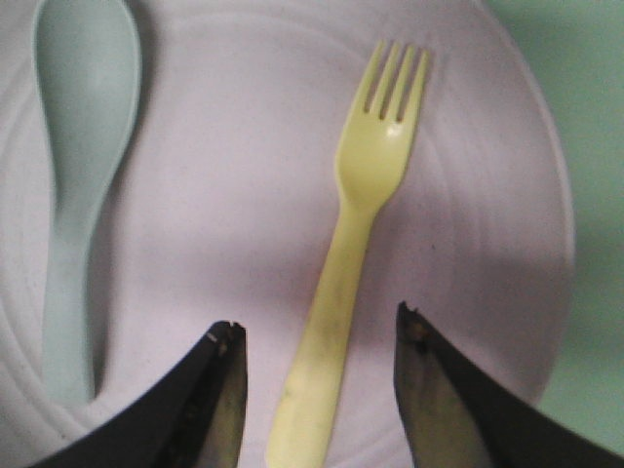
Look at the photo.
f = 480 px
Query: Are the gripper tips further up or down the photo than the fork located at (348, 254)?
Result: In the photo, the gripper tips appear further down.
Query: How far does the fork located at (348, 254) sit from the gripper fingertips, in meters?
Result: That's about 0.061 m.
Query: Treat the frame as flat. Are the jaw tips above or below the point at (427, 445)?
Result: The jaw tips appear above the point at (427, 445) in the frame.
